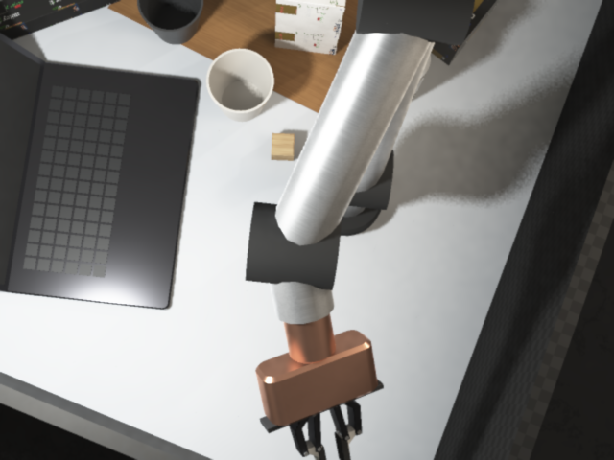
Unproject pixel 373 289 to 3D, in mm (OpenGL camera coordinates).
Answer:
(93, -84, -1292)

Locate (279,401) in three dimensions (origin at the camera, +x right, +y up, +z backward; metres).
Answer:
(-0.027, -0.169, -0.914)

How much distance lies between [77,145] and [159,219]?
0.519ft

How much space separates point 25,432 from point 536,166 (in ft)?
4.017

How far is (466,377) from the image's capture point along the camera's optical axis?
125.6 centimetres

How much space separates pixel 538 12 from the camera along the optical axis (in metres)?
1.374

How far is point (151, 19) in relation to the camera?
1313 mm

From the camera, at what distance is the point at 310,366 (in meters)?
0.918

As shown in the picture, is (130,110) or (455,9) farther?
(130,110)

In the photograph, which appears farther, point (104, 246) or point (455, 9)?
point (104, 246)

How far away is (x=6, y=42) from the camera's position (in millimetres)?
1232

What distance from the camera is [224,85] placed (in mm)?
1317

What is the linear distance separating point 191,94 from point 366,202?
337 millimetres

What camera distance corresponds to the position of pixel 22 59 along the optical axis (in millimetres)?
1265

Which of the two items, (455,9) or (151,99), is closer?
(455,9)

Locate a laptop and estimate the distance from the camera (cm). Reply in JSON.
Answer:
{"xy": [91, 179], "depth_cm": 128.8}

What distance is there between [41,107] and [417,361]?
0.636 m

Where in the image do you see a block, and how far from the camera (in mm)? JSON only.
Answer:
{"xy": [282, 147], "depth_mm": 1288}

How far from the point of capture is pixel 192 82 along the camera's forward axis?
131.9 centimetres
